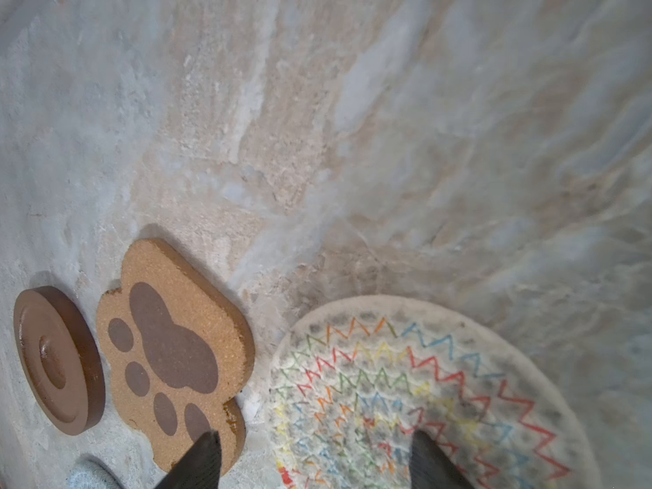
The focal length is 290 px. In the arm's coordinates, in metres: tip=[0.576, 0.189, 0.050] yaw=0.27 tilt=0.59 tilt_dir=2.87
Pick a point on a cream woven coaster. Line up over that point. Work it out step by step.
Cream woven coaster: pixel (425, 385)
Where the gripper would land: (328, 418)
Error right in the image ≈ 0.033 m
Error up in the image ≈ 0.020 m
Image right, in the arm's axes = (cos(yaw), sin(yaw)) = (cos(0.27), sin(0.27)) = (0.964, 0.267)
Image up, in the arm's axes = (-sin(yaw), cos(yaw)) = (-0.267, 0.964)
Move = error right × image right + error up × image up = 0.033 × (0.964, 0.267) + 0.020 × (-0.267, 0.964) = (0.026, 0.028) m
Goal = tip + move = (0.576, 0.189) + (0.026, 0.028) = (0.602, 0.217) m
Length of the move = √(0.026² + 0.028²) = 0.038 m
Already lined up (within 0.02 m)? 0.038 ≥ 0.02, so no
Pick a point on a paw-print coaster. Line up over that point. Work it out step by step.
Paw-print coaster: pixel (175, 353)
Where the gripper would land: (328, 418)
Error right in the image ≈ -0.085 m
Error up in the image ≈ 0.006 m
Image right, in the arm's axes = (cos(yaw), sin(yaw)) = (cos(0.27), sin(0.27)) = (0.964, 0.267)
Image up, in the arm's axes = (-sin(yaw), cos(yaw)) = (-0.267, 0.964)
Move = error right × image right + error up × image up = -0.085 × (0.964, 0.267) + 0.006 × (-0.267, 0.964) = (-0.084, -0.017) m
Goal = tip + move = (0.576, 0.189) + (-0.084, -0.017) = (0.492, 0.172) m
Length of the move = √((-0.084)² + (-0.017)²) = 0.086 m
Already lined up (within 0.02 m)? 0.086 ≥ 0.02, so no
